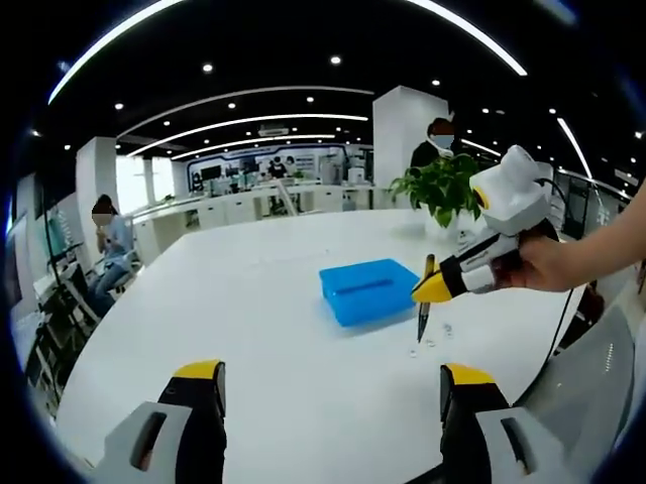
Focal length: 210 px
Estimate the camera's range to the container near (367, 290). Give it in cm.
43.7 centimetres
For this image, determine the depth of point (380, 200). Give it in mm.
3707 millimetres
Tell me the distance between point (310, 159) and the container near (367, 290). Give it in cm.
535.6 centimetres
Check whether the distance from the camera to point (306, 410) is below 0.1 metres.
no
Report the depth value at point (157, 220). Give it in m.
2.228 metres
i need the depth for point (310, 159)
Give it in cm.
502.8 centimetres
